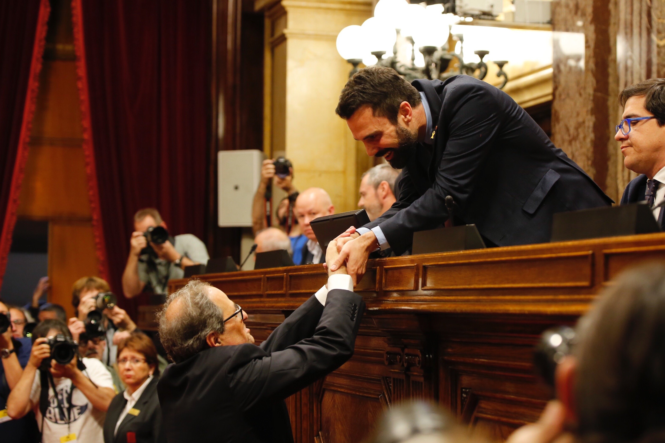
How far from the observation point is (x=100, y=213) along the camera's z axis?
6.22m

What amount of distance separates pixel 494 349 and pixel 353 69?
126 inches

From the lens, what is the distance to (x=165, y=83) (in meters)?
6.41

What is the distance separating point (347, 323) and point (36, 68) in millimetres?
5413

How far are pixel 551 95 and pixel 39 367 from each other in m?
3.64

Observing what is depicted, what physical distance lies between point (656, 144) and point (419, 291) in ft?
2.85

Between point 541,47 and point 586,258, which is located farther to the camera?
point 541,47

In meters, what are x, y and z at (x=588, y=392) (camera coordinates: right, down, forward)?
(0.20, 0.14, 0.56)

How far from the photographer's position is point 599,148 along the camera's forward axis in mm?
3521

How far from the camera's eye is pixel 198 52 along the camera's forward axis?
6.50 meters

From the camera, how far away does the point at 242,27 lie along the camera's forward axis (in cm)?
664

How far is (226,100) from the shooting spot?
6316mm

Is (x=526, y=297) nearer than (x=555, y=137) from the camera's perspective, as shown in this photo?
Yes

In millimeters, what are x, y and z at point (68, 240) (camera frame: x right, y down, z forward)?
(-2570, 188, 6879)

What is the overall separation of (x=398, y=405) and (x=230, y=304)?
0.50 m

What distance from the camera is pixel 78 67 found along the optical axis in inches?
244

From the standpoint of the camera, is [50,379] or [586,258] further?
[50,379]

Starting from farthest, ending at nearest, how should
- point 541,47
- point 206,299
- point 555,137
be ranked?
1. point 541,47
2. point 555,137
3. point 206,299

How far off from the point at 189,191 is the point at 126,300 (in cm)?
111

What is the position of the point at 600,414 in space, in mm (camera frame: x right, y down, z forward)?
(211, 152, 555)

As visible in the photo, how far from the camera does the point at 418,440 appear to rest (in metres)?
0.59

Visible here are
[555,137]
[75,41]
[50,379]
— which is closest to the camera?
[50,379]

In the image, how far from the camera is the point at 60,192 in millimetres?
6891
